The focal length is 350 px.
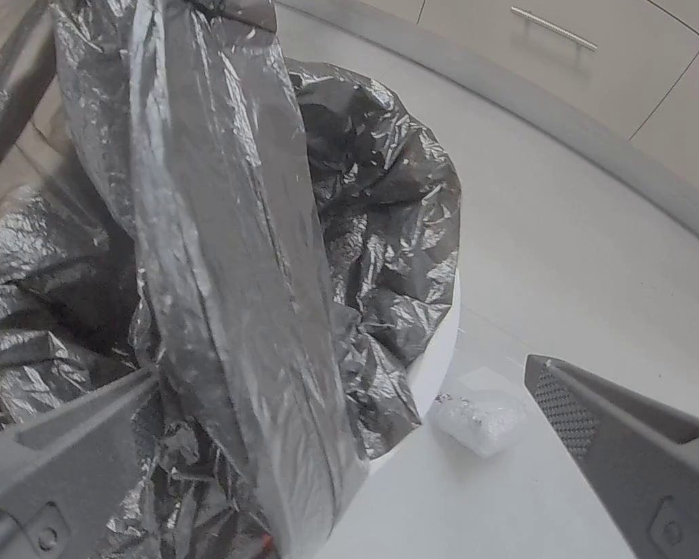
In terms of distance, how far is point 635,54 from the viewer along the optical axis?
38.0 centimetres

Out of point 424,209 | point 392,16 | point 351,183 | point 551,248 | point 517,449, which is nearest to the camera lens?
point 424,209

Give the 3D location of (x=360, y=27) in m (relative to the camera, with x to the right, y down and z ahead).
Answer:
(0.027, -0.558, 0.659)

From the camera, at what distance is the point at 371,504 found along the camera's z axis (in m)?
0.338

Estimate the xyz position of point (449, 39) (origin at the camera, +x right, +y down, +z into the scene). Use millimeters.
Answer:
(189, -429, 533)

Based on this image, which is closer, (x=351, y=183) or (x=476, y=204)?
(x=351, y=183)

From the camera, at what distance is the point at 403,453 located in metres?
0.372

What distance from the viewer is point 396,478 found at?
35.2cm

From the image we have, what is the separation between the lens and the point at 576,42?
16.16 inches

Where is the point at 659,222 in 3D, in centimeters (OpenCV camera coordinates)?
(64.3, -8.0, 58.7)

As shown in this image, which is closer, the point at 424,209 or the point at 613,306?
the point at 424,209

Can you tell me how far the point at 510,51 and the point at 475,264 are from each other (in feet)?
1.253

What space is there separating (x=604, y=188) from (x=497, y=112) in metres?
0.268

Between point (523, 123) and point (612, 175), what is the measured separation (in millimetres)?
227

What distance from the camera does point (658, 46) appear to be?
34.9 cm

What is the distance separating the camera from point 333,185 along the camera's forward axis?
0.199 metres

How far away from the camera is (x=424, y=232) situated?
162 millimetres

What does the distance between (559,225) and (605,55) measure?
0.292 meters

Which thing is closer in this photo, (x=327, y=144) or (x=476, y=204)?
(x=327, y=144)

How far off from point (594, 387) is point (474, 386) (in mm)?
359

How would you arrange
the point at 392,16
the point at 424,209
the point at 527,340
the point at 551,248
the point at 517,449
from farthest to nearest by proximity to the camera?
the point at 392,16 > the point at 551,248 > the point at 527,340 > the point at 517,449 > the point at 424,209

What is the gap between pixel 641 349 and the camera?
45.5cm

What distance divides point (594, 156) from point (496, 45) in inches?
12.56
